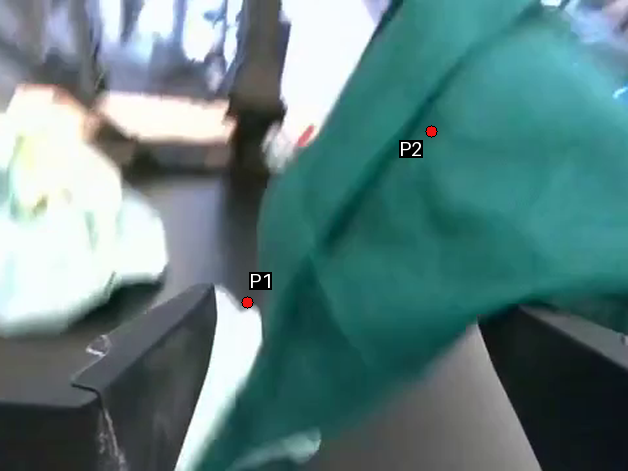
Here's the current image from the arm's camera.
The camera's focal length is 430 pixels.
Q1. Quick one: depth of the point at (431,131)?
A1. 104 millimetres.

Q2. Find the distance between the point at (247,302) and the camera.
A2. 526 millimetres.

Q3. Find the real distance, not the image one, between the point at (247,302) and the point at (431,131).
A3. 450 millimetres.

